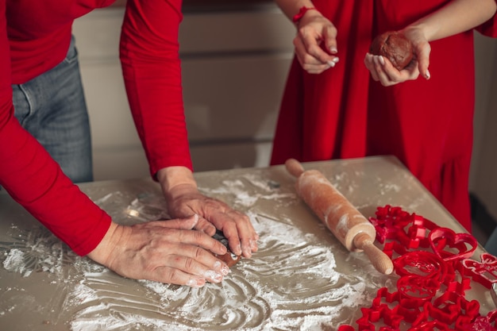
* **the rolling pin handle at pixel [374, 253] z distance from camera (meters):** 1.25
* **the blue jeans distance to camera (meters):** 1.58
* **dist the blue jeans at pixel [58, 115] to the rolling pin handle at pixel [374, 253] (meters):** 0.64
